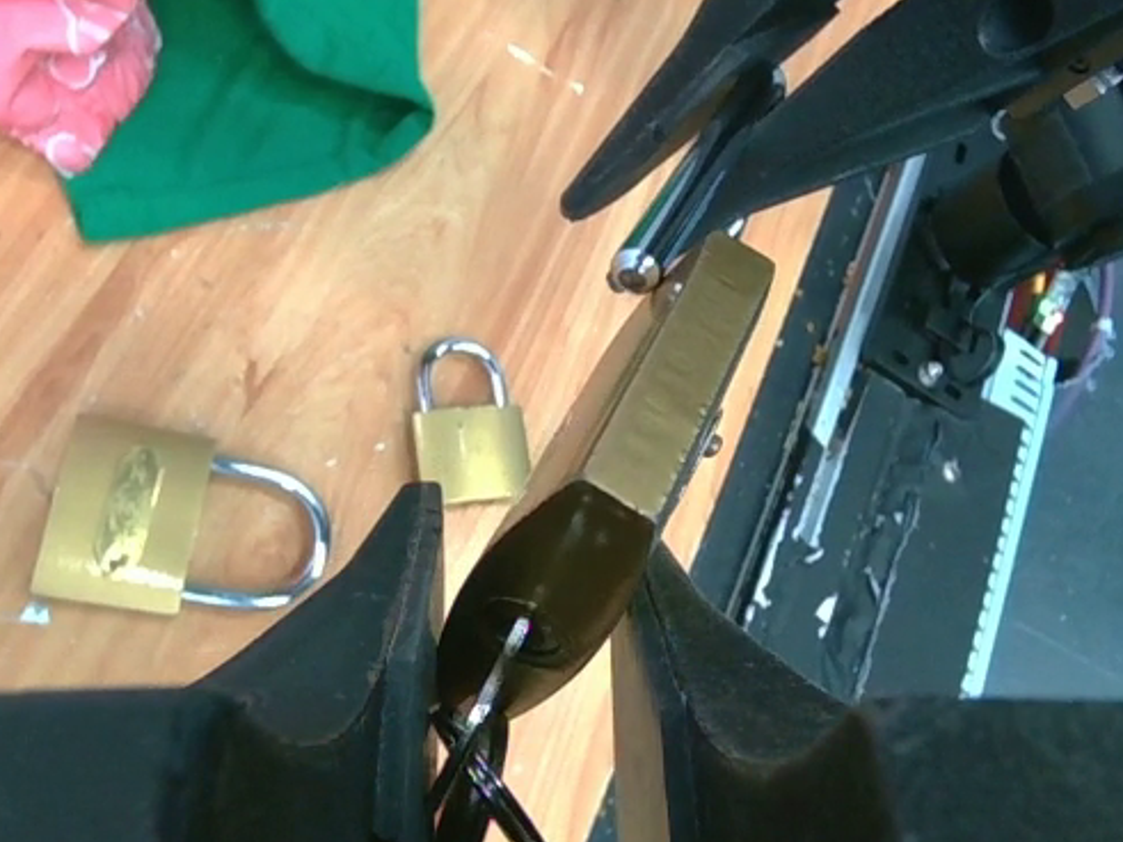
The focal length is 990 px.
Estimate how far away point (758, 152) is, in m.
0.152
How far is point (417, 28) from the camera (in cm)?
46.0
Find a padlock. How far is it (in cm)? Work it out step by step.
Location: (131, 481)
Opposite edges: (170, 613), (206, 441)
Apparent span = √((206 − 170)² + (613 − 441)²) = 176 px
Actual span ≈ 6.4 cm
Depth = focal length × actual span / apparent span = 990 × 6.4 / 176 = 36.0 cm
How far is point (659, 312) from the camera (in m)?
0.119
